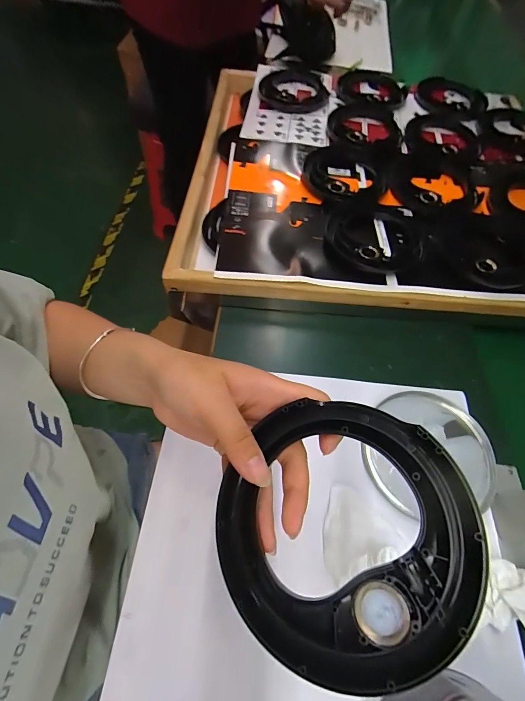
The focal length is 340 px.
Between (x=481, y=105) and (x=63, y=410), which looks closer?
(x=63, y=410)

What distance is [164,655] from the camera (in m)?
0.26

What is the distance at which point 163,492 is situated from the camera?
1.047ft

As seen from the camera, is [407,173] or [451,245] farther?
[407,173]

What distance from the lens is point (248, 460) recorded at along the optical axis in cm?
19.3

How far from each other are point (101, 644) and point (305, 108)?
83.2 cm

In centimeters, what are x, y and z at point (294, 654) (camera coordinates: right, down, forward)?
(1.5, 14.7, 16.6)

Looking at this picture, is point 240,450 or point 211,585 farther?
point 211,585

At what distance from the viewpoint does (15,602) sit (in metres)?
0.18

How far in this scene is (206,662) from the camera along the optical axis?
0.26 metres

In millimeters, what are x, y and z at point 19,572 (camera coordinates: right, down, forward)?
(-132, 120, 185)

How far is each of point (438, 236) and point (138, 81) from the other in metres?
1.48

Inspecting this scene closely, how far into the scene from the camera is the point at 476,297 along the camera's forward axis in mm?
409

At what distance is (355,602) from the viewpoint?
166 mm

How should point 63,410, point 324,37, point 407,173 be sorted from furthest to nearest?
1. point 324,37
2. point 407,173
3. point 63,410

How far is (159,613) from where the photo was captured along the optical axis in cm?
27.1

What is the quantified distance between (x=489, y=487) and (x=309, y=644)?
26.5cm

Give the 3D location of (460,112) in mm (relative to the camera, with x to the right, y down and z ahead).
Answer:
(370, -446, 625)

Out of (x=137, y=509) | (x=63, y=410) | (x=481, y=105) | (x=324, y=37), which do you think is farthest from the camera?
(x=324, y=37)

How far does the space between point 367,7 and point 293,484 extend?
4.697ft

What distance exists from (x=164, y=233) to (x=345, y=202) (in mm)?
1192

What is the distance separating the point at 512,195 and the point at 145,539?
2.158ft

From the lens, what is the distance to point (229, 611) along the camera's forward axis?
0.27 meters
